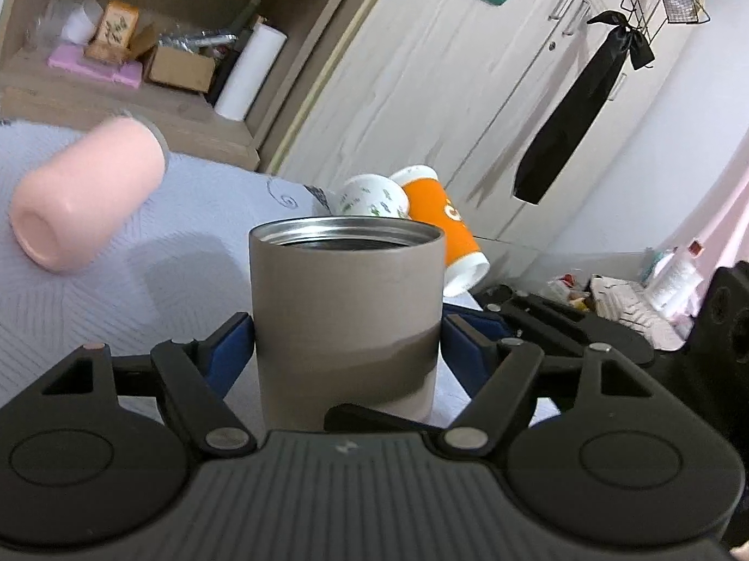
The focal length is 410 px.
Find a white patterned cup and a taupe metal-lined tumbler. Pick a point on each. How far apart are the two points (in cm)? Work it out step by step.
White patterned cup: at (374, 197), depth ≈ 36.7 cm
Taupe metal-lined tumbler: at (347, 308), depth ≈ 11.2 cm
Gap in the image plane ≈ 5.6 cm
Depth gap = 36.7 − 11.2 = 25.5 cm
Total distance = √(gap in the image plane² + depth gap²) = √(5.6² + 25.5²) = 26.1 cm
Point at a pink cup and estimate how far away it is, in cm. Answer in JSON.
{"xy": [89, 200], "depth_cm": 17.7}
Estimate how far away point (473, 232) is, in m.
1.061
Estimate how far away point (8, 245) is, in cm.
17.2
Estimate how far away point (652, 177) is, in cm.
107.5
